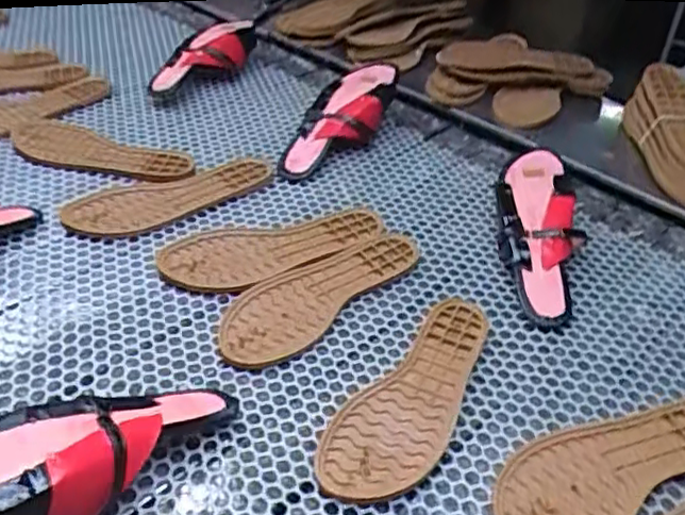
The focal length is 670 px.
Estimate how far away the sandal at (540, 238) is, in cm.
71.7
